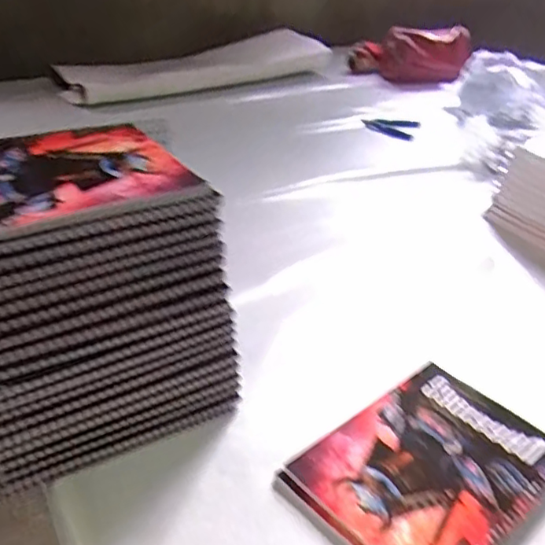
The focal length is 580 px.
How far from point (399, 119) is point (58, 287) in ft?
3.119

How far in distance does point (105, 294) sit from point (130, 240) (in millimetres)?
44

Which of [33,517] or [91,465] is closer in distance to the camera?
[91,465]

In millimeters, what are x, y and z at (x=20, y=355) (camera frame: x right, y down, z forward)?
(-166, 54, 379)

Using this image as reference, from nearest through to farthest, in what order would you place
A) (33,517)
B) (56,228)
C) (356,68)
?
(56,228)
(33,517)
(356,68)

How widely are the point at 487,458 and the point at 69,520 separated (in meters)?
0.326

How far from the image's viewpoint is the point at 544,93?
3.622 ft

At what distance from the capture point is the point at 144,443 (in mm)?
470

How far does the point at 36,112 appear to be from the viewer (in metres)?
1.133

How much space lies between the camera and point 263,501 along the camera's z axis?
0.436 metres

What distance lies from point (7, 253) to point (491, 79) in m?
1.066

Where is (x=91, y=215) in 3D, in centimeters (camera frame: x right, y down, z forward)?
(-11.2, -3.6, 35.8)

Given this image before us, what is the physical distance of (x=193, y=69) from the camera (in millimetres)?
1268

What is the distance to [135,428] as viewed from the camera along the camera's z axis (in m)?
0.461

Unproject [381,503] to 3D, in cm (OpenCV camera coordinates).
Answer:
(8.1, 17.3, 42.8)

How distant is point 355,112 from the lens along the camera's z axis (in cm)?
117.2

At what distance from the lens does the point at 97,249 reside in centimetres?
37.2

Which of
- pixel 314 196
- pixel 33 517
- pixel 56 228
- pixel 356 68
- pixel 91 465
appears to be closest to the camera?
pixel 56 228

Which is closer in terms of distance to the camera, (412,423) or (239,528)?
(239,528)

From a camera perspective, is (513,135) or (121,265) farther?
(513,135)

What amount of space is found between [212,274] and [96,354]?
4.03 inches

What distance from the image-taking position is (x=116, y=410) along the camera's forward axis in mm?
442

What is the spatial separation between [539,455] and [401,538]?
0.151 metres
